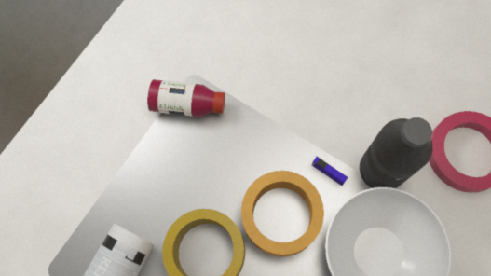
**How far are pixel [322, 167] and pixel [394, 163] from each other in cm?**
13 cm

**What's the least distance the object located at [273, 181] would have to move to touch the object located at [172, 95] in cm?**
11 cm

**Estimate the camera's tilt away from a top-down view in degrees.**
16 degrees

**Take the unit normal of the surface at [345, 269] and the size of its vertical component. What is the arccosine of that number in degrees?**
41 degrees

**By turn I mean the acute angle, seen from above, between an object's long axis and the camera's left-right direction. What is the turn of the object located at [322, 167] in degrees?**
36 degrees

